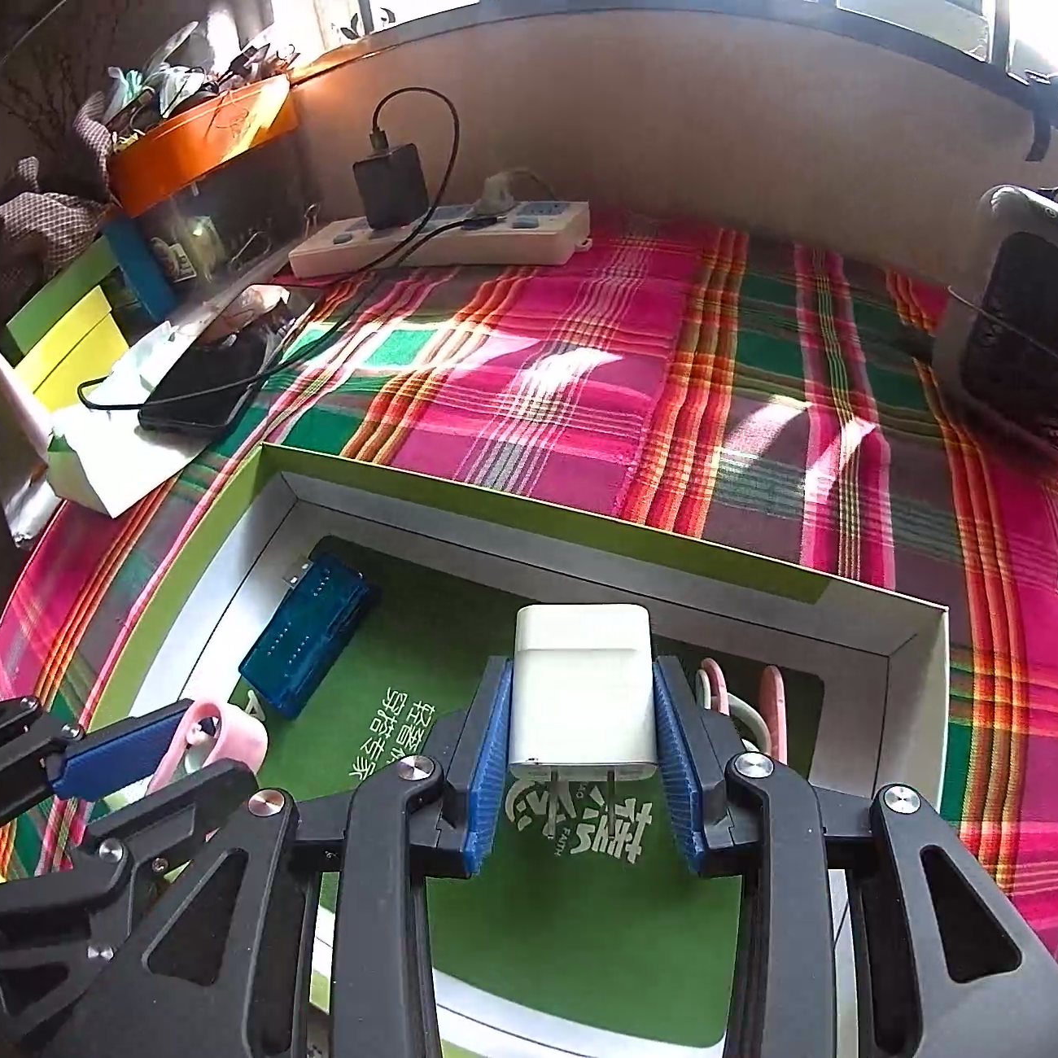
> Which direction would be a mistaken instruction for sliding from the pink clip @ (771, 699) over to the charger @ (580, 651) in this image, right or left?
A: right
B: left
A
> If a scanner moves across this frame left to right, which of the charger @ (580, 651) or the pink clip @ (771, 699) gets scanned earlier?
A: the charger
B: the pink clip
A
